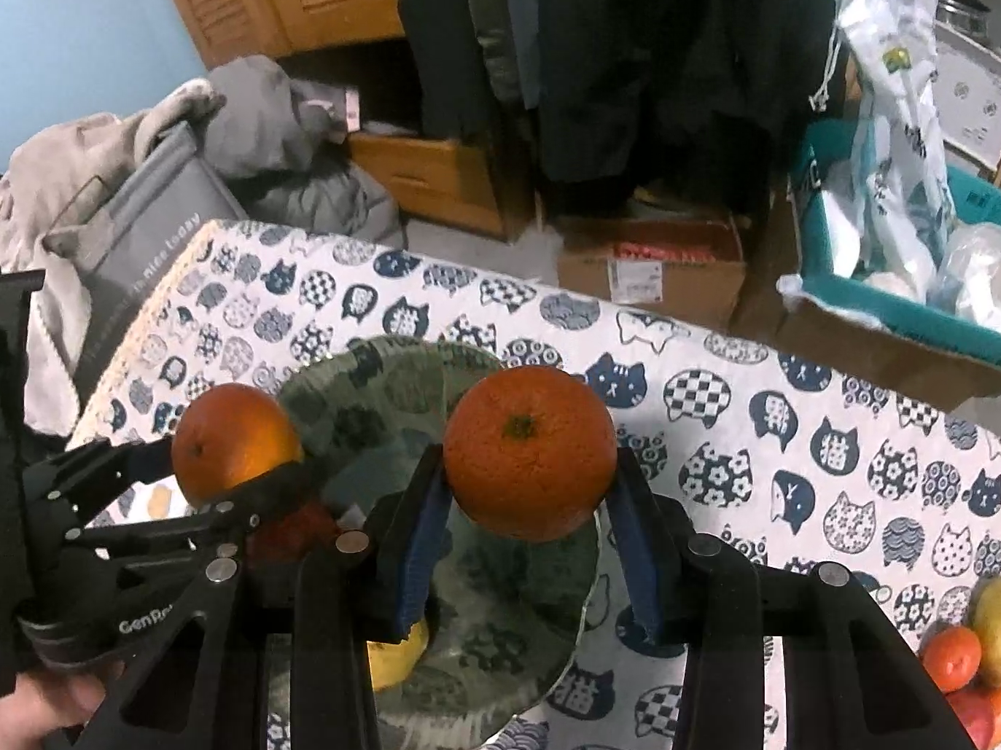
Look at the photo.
Sorting items by how far they are from the camera, closest first, does the large orange at (528,442) come after the yellow fruit at (391,663)? -> no
If a grayscale depth render shows close things white and distant things black, which would be blacker, the yellow fruit at (391,663) or the large orange at (528,442)? -> the yellow fruit
Swinging the camera left or right would put the teal box at (828,140) closer to the centre of view. Which is it? -> right
If the teal box at (828,140) were pushed a little toward the left edge of the frame, would it get farther from the centre? -> no
